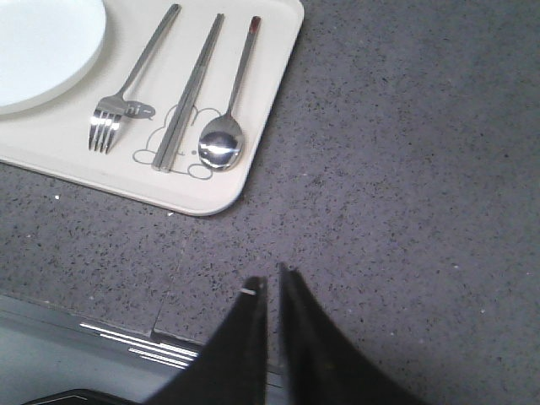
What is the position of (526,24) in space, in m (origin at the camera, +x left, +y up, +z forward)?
(-0.275, 0.178, 0.444)

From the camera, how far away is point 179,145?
35.5 cm

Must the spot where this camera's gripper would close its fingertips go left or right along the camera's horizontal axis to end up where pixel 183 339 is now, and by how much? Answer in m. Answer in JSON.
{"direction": "left", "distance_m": 0.060}

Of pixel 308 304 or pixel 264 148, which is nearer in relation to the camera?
pixel 308 304

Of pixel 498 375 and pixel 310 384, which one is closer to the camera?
pixel 310 384

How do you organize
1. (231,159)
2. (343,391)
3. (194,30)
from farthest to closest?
1. (194,30)
2. (231,159)
3. (343,391)

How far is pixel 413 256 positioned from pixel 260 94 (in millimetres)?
194

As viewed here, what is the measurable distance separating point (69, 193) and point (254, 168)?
0.15m

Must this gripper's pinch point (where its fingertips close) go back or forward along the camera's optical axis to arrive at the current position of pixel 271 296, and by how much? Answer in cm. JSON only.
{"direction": "forward", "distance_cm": 18.1}

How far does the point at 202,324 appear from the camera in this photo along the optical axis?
0.941 ft

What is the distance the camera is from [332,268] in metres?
0.31

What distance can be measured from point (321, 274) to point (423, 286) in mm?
75

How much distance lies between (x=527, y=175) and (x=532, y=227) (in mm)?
49

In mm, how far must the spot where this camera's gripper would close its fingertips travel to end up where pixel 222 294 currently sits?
189

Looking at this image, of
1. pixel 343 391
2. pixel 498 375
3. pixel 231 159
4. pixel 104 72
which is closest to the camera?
pixel 343 391

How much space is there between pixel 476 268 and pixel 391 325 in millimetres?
81

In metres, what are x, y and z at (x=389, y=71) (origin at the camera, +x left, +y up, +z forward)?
(-0.118, 0.117, 0.404)

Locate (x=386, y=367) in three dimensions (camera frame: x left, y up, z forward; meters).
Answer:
(-0.079, -0.116, 0.279)

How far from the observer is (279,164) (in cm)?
35.0

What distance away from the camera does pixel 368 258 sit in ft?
1.03

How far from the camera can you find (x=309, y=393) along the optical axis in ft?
0.22

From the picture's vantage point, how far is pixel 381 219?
328mm

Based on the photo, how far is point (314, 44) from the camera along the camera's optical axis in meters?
0.42

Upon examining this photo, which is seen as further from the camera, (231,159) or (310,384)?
(231,159)

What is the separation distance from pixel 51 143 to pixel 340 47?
11.10 inches

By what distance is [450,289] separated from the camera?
1.000ft

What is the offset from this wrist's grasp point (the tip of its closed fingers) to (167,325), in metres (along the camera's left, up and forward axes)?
(0.071, -0.059, 0.170)
